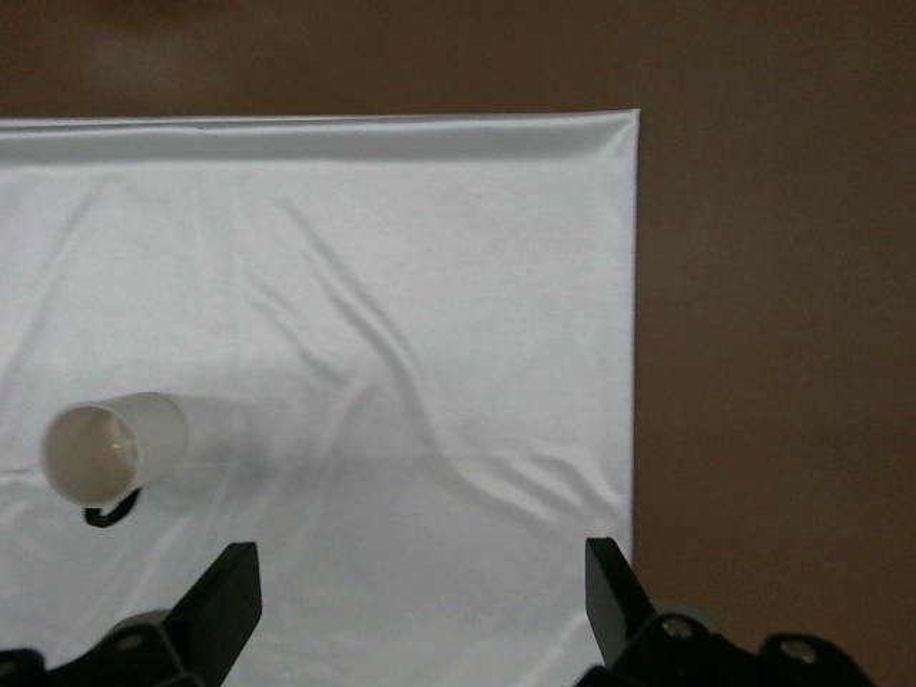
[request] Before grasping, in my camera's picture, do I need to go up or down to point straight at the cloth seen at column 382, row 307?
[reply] up
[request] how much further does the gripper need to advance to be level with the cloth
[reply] 39.7 centimetres
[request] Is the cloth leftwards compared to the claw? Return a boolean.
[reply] true
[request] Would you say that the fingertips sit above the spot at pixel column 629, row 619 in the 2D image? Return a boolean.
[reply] true
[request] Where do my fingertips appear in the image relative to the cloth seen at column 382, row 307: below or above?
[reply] below
